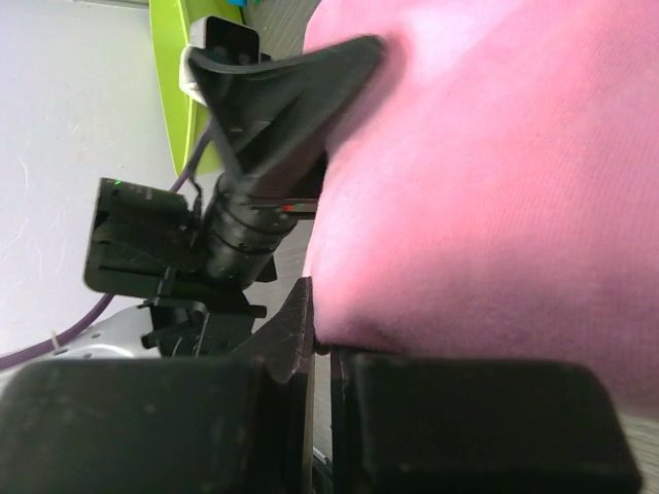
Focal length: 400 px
**From the camera's point of view, is the surface at column 178, row 112 or the surface at column 288, row 287 farther away?**
The surface at column 178, row 112

**Determine whether the surface at column 21, row 147 is located at a distance greater than 260 millimeters from the camera. (Y/N)**
Y

**Give me the range from the camera to the surface at column 482, row 334.**
Approximately 102 millimeters

